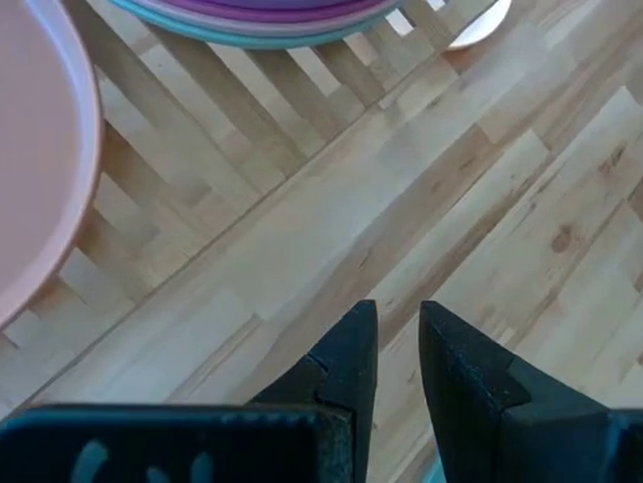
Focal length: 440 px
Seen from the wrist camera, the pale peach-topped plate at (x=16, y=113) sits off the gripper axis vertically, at 47 mm up.
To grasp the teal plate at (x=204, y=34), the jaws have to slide left.
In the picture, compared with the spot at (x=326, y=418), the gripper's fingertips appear higher.
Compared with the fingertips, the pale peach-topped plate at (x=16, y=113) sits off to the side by 144 mm to the left.
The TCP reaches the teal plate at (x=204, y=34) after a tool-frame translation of 71 mm to the left, 75 mm up and 85 mm forward.
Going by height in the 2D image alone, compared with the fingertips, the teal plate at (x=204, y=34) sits higher.
